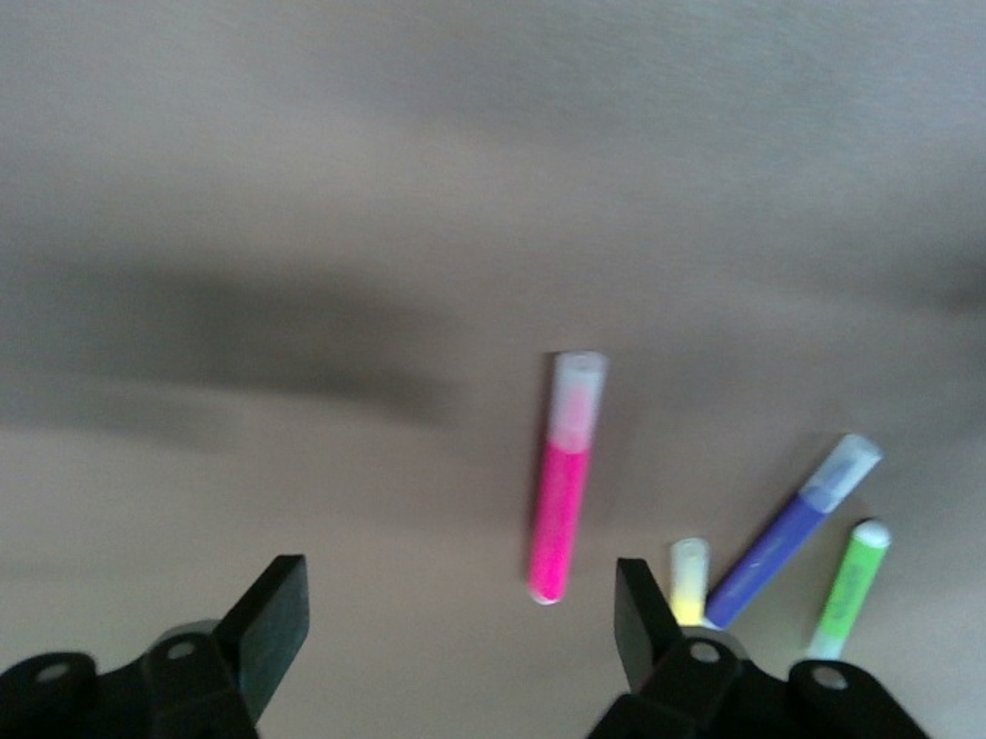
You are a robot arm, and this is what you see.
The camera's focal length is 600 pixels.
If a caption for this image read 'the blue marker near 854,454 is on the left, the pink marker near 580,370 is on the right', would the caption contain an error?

Yes

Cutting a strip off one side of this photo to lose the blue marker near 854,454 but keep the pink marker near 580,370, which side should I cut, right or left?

Right

